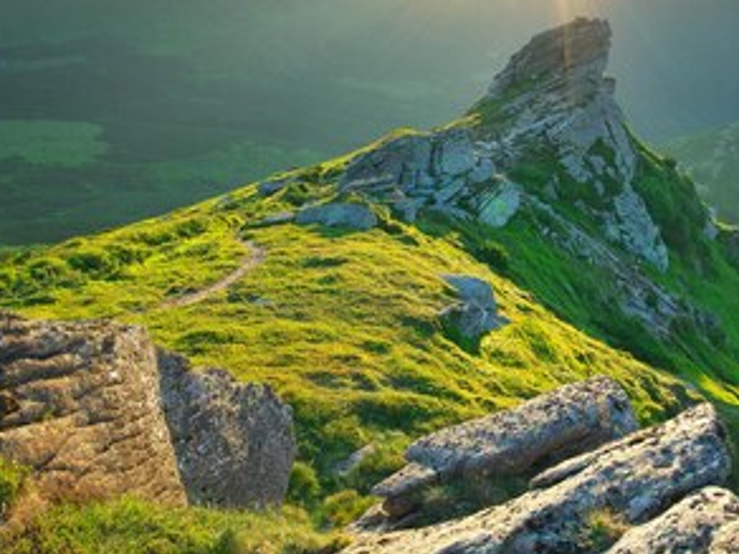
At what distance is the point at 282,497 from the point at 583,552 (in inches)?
486

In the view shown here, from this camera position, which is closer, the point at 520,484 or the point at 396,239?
the point at 520,484

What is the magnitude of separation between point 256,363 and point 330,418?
4.39 metres

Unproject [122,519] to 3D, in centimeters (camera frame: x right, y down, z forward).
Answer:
(-435, 432, 1603)

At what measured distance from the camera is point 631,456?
14.6 meters

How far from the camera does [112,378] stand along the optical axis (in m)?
20.0

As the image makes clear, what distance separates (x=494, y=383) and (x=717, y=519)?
24030mm

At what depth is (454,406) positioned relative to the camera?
101 feet

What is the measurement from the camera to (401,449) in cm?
2650

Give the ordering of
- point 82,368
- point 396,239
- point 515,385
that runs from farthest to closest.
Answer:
point 396,239 → point 515,385 → point 82,368

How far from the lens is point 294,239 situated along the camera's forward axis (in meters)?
49.2

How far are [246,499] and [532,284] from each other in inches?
1448

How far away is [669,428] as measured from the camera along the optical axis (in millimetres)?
15221

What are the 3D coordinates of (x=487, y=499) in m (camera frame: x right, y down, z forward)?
(2.51, 4.69, 18.37)

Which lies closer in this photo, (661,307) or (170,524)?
(170,524)

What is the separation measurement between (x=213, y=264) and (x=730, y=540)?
1404 inches

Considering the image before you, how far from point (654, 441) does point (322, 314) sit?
2343 cm

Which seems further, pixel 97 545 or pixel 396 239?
pixel 396 239

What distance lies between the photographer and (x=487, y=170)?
6901 centimetres

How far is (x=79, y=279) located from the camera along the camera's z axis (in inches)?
1659

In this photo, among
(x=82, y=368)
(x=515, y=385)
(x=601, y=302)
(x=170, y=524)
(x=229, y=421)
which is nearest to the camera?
(x=170, y=524)

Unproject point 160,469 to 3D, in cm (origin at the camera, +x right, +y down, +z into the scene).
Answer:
(-447, 415, 1937)

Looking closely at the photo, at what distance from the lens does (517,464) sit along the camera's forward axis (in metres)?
19.5
